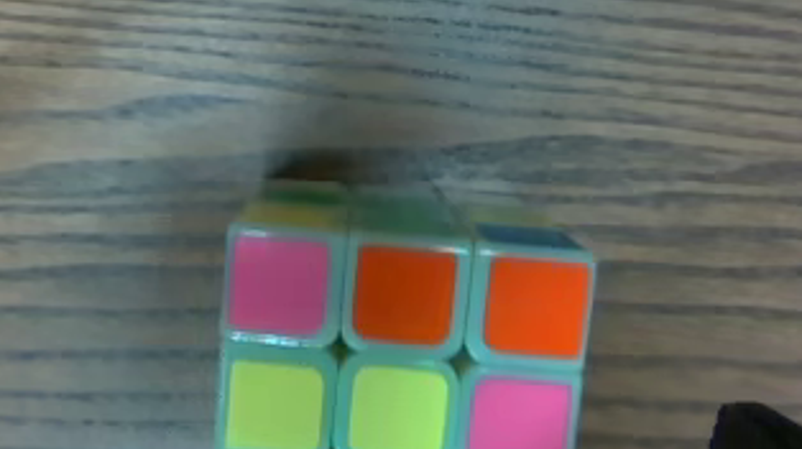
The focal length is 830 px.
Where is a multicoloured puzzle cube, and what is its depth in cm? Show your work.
Position in the image: (404, 304)
Edges: (221, 365), (579, 405)
Apparent size = √((579 - 221)² + (405 - 365)²) = 360 px
Physical size ≈ 5.5 cm
Depth = focal length × physical size / apparent size = 830 × 5.5 / 360 = 12.7 cm
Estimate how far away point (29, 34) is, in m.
0.181
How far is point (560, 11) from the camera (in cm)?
17.4
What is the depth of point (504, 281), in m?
0.123
